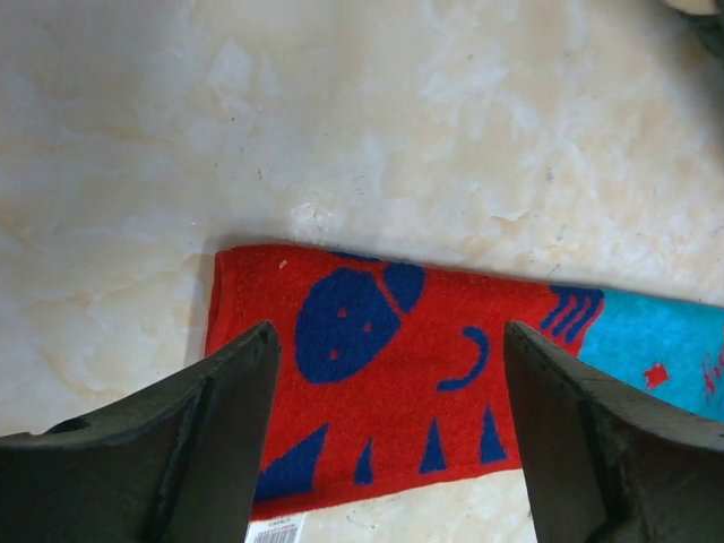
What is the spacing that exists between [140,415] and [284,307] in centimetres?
12.4

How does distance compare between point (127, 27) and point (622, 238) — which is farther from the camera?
point (622, 238)

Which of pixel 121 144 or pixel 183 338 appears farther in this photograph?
pixel 183 338

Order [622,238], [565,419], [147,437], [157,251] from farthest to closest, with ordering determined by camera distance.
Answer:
[622,238] → [157,251] → [565,419] → [147,437]

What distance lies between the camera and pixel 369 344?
23.0 centimetres

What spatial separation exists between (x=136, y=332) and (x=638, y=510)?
173mm

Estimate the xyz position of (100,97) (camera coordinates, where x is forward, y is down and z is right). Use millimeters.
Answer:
(161, -56, -84)

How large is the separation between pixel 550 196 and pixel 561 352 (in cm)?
17.7

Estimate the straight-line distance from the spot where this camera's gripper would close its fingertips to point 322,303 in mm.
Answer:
69

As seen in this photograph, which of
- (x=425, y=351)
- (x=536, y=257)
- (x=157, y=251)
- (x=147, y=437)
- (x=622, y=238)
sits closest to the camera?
(x=147, y=437)

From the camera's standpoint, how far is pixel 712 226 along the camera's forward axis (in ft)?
1.182

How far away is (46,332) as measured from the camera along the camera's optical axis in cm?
17.3

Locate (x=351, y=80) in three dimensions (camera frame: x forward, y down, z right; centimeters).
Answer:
(19.8, -7.7, -0.4)

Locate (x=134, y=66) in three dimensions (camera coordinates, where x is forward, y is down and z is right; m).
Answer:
(0.163, -0.067, -0.074)

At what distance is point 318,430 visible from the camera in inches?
9.02

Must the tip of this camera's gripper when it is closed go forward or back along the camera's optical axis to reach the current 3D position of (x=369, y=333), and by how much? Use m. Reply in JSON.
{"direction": "forward", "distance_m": 0.079}

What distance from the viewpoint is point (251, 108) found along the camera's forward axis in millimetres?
183

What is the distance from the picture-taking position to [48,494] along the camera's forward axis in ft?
0.174

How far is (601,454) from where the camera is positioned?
3.04 inches

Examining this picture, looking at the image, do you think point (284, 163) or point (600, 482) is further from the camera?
point (284, 163)

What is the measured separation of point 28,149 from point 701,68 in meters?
0.367

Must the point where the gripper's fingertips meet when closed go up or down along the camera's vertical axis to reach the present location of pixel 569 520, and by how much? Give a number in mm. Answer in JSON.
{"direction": "down", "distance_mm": 29}

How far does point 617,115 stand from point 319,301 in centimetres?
20.7

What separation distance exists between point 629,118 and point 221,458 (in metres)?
0.292

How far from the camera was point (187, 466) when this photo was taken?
8.3 cm

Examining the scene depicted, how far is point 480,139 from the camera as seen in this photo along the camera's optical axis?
0.773 ft

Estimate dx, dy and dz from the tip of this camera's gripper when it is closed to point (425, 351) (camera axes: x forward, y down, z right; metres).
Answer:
(0.098, 0.021, 0.024)
